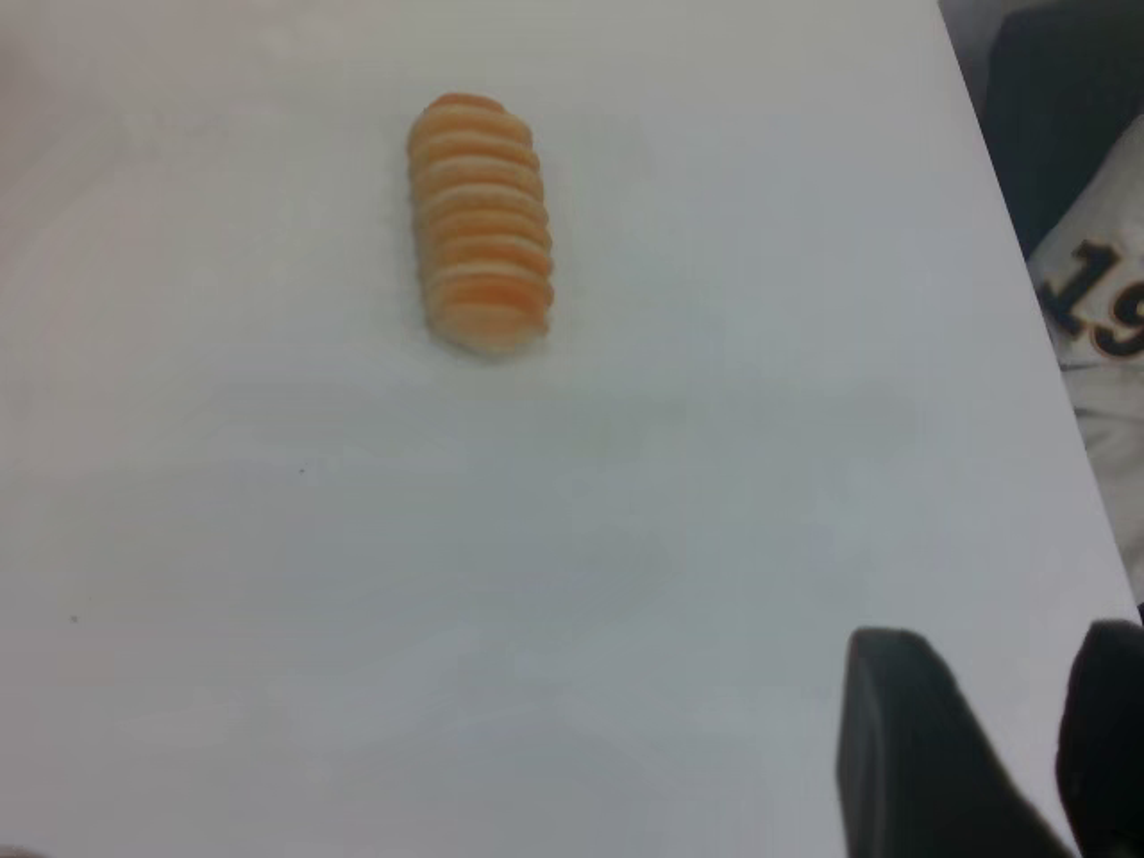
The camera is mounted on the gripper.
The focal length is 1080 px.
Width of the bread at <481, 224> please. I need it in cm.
approx. 6.4cm
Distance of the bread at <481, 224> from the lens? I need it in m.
approx. 0.492m
